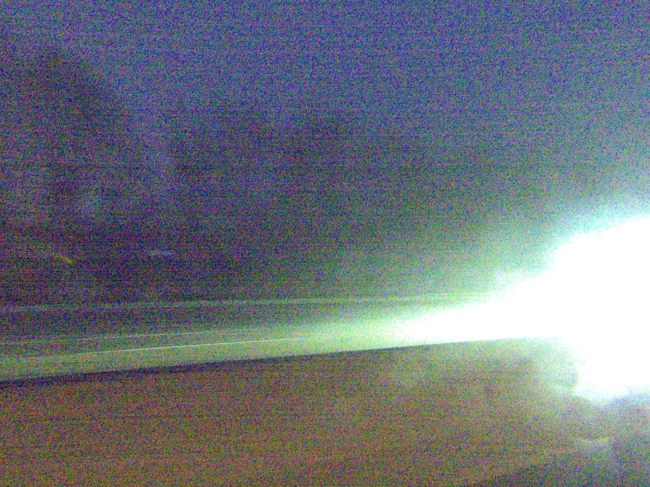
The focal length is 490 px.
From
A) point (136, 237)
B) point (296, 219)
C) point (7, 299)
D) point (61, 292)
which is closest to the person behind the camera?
point (7, 299)

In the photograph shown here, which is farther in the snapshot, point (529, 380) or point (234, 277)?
point (234, 277)

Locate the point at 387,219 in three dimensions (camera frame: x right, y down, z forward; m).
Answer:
(6.57, -2.38, 51.60)

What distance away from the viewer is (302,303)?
33106 millimetres

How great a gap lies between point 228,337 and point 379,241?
107 feet

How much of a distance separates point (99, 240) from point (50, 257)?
357 cm

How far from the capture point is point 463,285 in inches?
1803

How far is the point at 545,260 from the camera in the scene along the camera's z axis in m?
58.1

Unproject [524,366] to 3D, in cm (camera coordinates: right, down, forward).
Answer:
(165, 98, 406)

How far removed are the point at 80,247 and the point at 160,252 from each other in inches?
203

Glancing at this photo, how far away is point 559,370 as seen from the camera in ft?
14.0

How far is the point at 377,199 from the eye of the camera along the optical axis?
4854 centimetres

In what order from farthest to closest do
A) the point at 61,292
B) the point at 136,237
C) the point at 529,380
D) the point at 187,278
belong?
the point at 136,237 > the point at 187,278 > the point at 61,292 > the point at 529,380

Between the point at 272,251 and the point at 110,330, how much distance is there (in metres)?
23.8

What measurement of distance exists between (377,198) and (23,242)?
99.2 feet

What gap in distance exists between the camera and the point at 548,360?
4.20 m

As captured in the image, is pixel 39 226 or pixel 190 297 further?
pixel 39 226

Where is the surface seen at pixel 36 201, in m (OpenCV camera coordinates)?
(-20.19, -2.84, 34.36)

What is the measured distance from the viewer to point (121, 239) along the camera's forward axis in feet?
114

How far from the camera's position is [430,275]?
45.5m

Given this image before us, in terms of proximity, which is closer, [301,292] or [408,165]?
[301,292]

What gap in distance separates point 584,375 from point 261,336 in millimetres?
11194

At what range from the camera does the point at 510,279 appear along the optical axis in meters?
48.4
